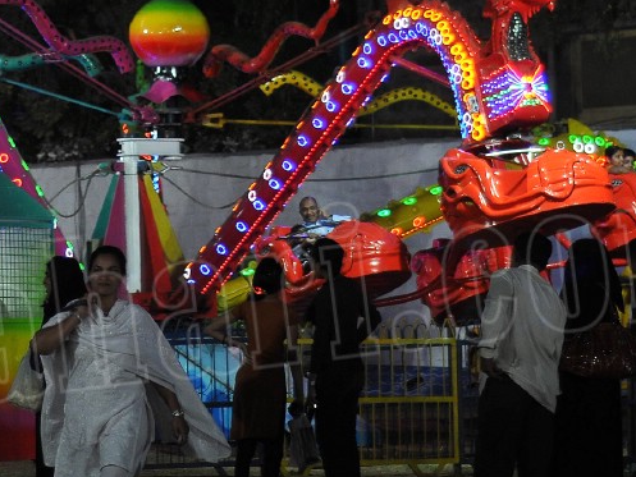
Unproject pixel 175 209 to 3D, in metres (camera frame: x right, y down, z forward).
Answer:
(-1.82, -0.37, 26.22)

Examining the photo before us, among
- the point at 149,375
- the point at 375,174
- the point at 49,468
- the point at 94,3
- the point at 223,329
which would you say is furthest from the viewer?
the point at 94,3

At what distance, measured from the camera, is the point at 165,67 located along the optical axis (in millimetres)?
18939

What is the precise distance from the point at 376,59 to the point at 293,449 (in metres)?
4.72

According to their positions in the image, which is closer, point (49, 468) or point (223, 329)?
point (49, 468)

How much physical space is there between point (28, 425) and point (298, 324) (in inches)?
154

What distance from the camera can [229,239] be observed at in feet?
61.7

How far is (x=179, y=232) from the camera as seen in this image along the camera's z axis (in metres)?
26.2

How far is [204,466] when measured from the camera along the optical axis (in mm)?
16806

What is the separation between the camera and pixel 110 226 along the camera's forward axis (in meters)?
19.4

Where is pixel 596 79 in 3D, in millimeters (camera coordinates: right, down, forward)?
(3914, -2240, 29199)

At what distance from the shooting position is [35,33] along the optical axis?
1158 inches

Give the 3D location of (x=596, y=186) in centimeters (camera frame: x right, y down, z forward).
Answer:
(222, -42, 1663)

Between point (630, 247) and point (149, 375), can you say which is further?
point (630, 247)

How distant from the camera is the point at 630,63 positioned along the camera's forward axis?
28879mm

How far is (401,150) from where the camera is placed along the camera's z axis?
24.3 m

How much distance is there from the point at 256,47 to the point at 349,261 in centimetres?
1175

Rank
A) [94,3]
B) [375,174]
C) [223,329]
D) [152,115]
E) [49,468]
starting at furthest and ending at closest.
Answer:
[94,3], [375,174], [152,115], [223,329], [49,468]

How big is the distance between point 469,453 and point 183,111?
16.6 feet

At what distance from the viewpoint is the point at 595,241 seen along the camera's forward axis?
11.4 metres

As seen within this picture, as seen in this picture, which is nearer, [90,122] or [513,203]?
[513,203]

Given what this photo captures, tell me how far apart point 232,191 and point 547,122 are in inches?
341

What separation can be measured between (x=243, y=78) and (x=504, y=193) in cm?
1396
